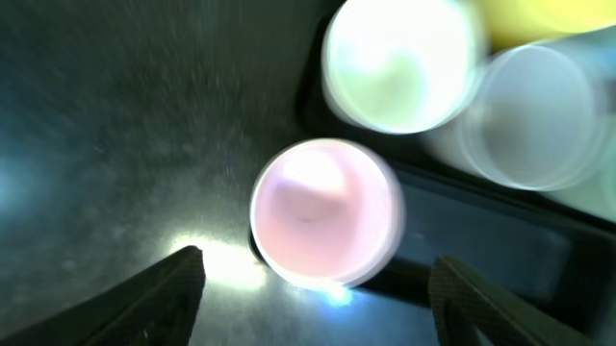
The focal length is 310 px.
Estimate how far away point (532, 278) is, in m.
0.272
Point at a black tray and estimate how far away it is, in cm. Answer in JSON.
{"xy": [540, 246], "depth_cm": 27.1}
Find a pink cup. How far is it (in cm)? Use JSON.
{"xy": [321, 253], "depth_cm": 18.1}
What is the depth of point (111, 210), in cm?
24.9
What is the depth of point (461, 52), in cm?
17.4
